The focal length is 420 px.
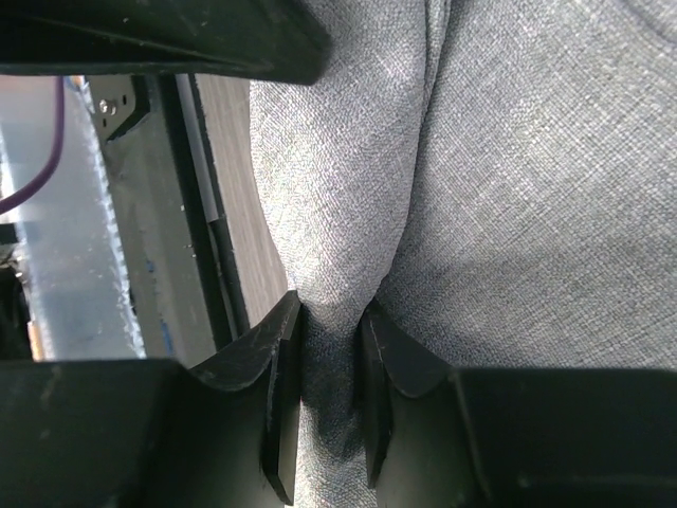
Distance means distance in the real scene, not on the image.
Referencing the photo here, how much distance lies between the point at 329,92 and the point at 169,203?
17.1 centimetres

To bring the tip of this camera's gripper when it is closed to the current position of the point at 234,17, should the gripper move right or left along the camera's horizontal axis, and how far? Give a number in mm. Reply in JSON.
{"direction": "left", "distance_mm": 20}

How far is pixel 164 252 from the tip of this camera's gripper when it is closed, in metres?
0.158

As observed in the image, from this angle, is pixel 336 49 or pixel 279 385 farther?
pixel 336 49

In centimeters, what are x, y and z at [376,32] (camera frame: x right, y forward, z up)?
(0.9, 10.6, 5.7)

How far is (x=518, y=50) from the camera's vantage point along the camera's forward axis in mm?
103

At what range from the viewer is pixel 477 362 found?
0.125 m

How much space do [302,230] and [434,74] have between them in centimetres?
5.7

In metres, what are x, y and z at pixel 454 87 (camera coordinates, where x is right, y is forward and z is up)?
(0.032, 0.115, 0.047)

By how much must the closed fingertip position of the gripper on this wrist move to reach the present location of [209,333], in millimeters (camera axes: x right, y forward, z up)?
(-74, 94, -29)

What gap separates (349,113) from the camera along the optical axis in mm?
110

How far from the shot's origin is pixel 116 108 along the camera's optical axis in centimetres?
26.1

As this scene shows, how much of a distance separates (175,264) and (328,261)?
173mm

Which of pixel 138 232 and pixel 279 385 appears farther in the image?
pixel 138 232

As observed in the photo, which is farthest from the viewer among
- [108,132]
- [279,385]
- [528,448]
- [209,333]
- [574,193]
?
[108,132]

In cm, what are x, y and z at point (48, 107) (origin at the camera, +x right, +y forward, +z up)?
(-27.4, 38.4, 13.7)

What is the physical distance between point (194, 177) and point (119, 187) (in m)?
0.087

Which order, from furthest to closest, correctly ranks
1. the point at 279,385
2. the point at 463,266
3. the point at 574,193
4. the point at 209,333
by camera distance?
the point at 209,333, the point at 463,266, the point at 574,193, the point at 279,385

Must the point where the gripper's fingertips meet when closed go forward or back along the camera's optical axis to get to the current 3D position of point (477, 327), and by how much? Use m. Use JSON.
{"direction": "back", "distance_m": 0.026}

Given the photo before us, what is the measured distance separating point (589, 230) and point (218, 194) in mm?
192

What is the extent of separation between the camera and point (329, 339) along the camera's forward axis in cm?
11.8

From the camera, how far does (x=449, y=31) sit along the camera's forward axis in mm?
113

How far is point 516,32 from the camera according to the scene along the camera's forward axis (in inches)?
4.04

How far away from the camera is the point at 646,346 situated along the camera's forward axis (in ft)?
0.310

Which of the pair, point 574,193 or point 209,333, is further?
point 209,333

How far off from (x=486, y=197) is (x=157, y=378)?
101 mm

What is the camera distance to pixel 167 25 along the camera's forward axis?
9.2 centimetres
